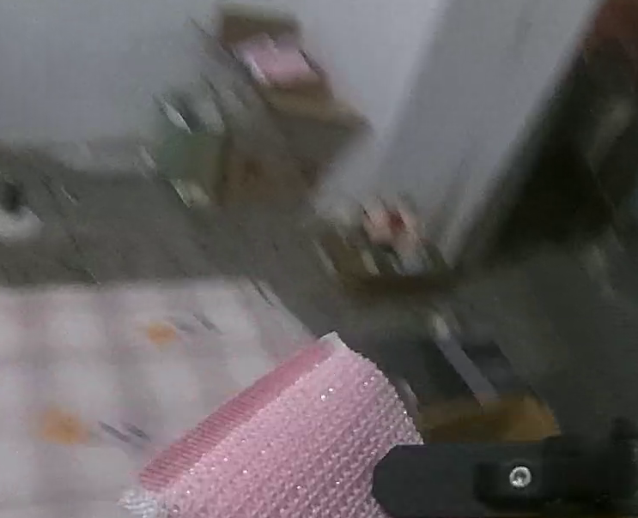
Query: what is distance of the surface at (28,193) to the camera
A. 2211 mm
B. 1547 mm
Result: B
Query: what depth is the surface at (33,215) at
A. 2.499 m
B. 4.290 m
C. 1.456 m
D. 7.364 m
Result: C
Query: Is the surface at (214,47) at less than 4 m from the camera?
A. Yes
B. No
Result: A
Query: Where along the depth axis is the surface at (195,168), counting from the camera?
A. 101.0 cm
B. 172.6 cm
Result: B
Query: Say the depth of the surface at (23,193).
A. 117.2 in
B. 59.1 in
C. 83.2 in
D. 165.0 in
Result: B
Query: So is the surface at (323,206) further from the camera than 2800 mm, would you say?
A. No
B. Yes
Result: A
